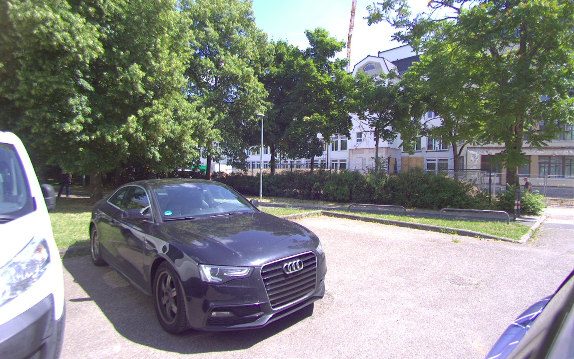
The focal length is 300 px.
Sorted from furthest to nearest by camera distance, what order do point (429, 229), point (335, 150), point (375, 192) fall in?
point (335, 150) > point (375, 192) > point (429, 229)

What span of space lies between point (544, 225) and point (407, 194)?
5.38 meters

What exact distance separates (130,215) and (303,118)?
13.7 meters

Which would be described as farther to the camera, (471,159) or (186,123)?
(471,159)

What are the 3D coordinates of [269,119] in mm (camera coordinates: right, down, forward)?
(-849, -3293, 17974)

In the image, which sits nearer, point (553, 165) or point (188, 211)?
point (188, 211)

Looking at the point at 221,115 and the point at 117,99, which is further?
the point at 221,115

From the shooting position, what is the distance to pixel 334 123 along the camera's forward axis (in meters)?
16.3

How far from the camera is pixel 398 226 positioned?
8.36 meters

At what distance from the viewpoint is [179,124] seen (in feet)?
40.2

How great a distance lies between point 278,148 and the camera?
21832 millimetres

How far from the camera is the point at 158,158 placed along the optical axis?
11099 mm

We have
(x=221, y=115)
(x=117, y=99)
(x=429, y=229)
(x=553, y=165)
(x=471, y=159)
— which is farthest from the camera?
(x=553, y=165)

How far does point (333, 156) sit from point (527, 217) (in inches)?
1808

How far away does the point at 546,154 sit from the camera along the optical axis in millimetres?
34505

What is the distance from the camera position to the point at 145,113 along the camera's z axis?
1035 cm

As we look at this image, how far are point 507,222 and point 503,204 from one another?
4463mm

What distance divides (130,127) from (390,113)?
1262 cm

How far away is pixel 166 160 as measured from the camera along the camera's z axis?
13253 millimetres

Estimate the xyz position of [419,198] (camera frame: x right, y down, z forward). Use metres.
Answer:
(6.36, 1.00, 13.84)

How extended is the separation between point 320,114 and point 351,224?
361 inches

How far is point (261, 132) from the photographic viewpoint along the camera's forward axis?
18682mm

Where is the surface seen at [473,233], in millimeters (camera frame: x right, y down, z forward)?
(4687, 1355, 7309)
